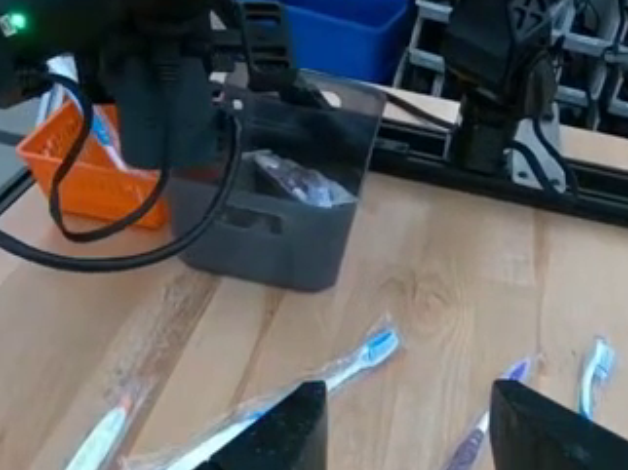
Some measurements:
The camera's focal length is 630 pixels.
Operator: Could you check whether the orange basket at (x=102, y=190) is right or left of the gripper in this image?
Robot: left
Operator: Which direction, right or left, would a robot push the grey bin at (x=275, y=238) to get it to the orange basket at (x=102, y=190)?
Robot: left
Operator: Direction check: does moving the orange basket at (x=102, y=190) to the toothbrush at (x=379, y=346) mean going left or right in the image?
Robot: right
